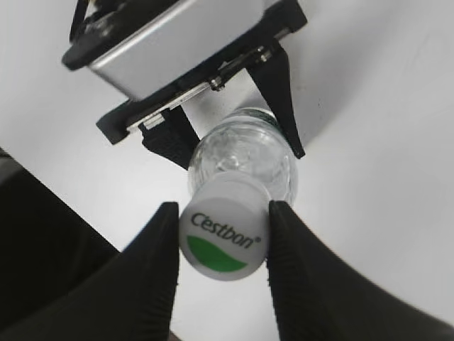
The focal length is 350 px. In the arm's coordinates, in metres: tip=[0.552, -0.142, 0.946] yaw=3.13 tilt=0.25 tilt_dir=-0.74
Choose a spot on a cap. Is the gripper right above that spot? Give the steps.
Cap: pixel (223, 236)
Spot straight below the gripper: (225, 230)
Gap right in the picture ≈ 0.002 m
Gap up in the picture ≈ 0.005 m
Picture right, in the arm's axes = (cos(yaw), sin(yaw)) = (cos(3.13), sin(3.13)) = (-1.000, 0.012)
Picture up, in the arm's axes = (-sin(yaw), cos(yaw)) = (-0.012, -1.000)
Move = gap right · picture right + gap up · picture up = 0.002 · (-1.000, 0.012) + 0.005 · (-0.012, -1.000) = (-0.002, -0.005) m
Target = tip + move = (0.552, -0.142) + (-0.002, -0.005) = (0.550, -0.147) m
Distance to move = √((-0.002)² + (-0.005)²) = 0.005 m
Lined up (within 0.02 m)? 0.005 < 0.02, so yes
